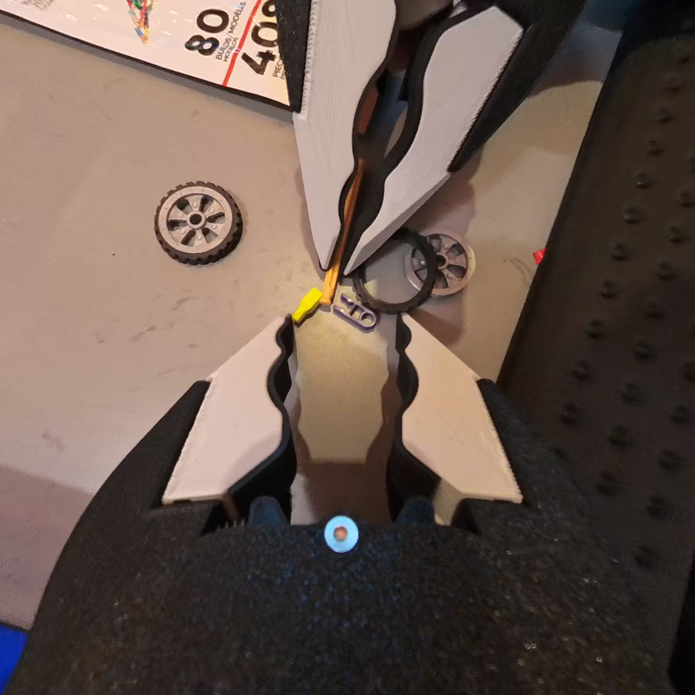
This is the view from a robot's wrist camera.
Question: Report the depth value at point (552, 148). Tell me briefly.
Answer: Close to 6.9 inches.

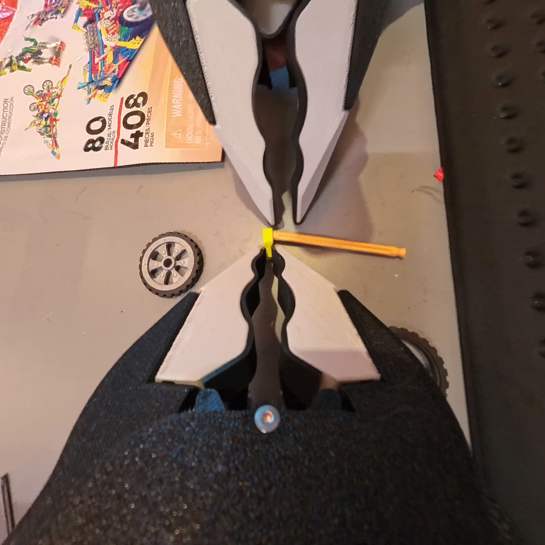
Question: Report the depth value at point (117, 173). Tell me briefly.
Answer: Close to 7.4 inches.

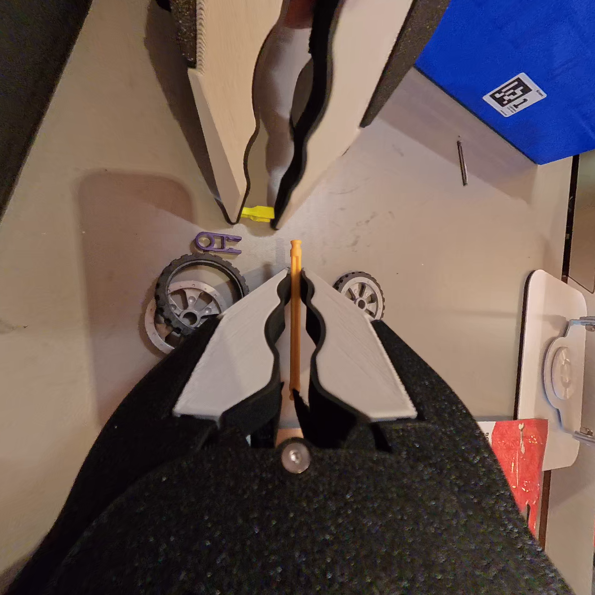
Question: Report the depth value at point (117, 453). Tell me briefly.
Answer: Close to 2.2 inches.

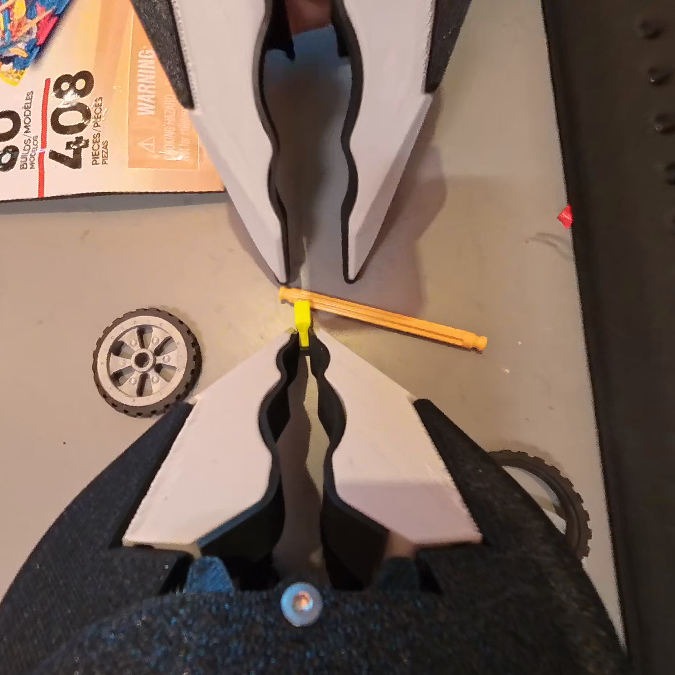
Question: Report the depth value at point (663, 247). Tell me briefly.
Answer: Close to 5.8 inches.

